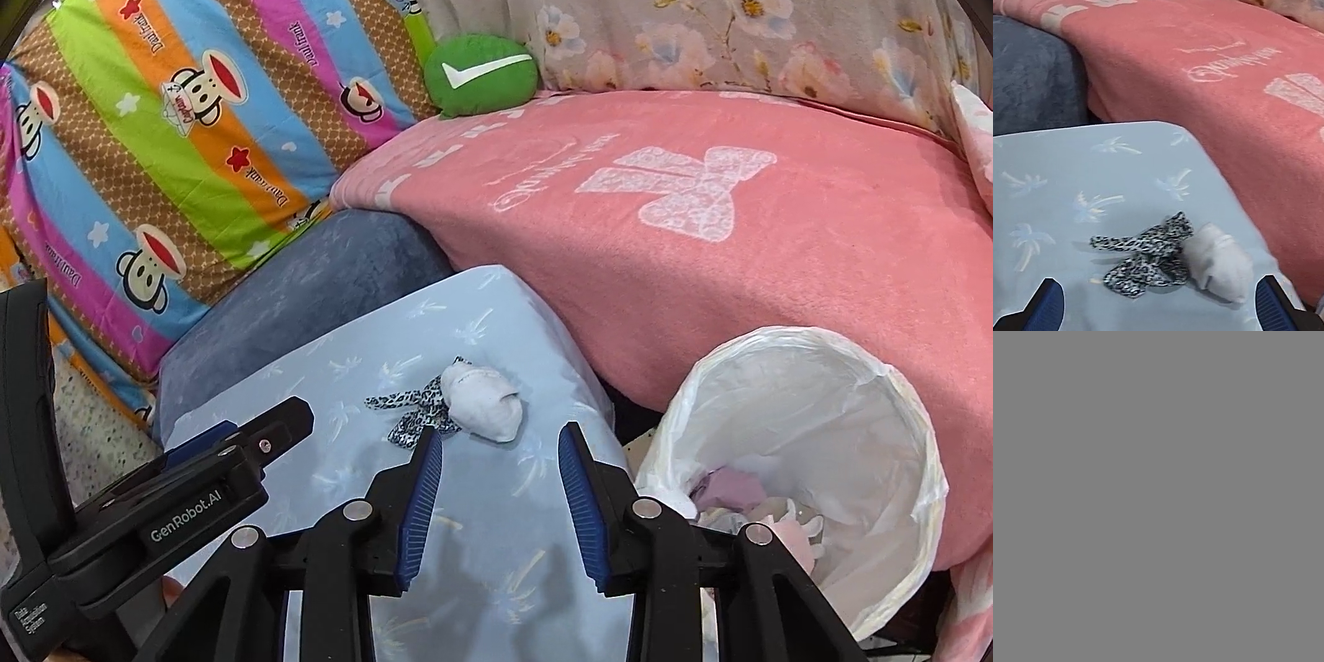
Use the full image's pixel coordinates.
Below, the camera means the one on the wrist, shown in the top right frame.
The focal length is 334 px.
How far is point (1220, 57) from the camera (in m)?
0.539
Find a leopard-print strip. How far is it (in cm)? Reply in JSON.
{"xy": [1148, 258], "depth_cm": 29.1}
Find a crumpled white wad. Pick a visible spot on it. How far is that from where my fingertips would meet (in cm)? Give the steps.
Where the fingertips would meet: pixel (1160, 280), depth ≈ 13.1 cm
Crumpled white wad: pixel (1216, 268), depth ≈ 25.0 cm
Forward = object depth − fingertip depth = 25.0 − 13.1 = 11.9 cm
Right of the fingertips ≈ 4.3 cm
Down from the fingertips ≈ 2.3 cm
Straight-line distance = √(forward² + right² + down²) = √(11.9² + 4.3² + 2.3²) = 12.9 cm
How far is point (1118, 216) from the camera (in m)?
0.329
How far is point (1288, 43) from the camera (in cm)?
68.6
